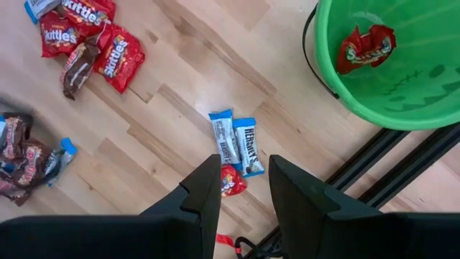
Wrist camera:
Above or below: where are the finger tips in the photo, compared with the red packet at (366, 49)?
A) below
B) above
A)
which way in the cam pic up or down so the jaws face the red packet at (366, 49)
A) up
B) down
A)
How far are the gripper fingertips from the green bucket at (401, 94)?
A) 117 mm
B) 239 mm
B)
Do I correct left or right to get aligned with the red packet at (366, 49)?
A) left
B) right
B)
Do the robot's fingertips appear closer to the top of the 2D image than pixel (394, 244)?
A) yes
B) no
A)
